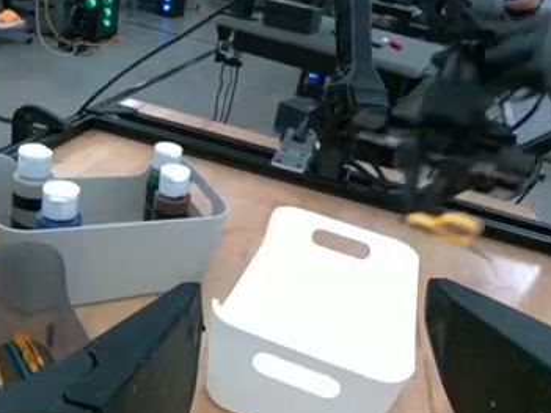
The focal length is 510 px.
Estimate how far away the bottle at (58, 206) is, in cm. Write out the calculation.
Actual size ≈ 3.6 cm
Endpoints: (58, 181), (58, 228)
Size in pixels = 228 − 181 = 47 px
Depth = focal length × actual size / size in pixels = 510 × 3.6 / 47 = 39.1 cm
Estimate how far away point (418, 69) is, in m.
1.06
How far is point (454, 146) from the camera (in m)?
0.50
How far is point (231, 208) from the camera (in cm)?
63.7
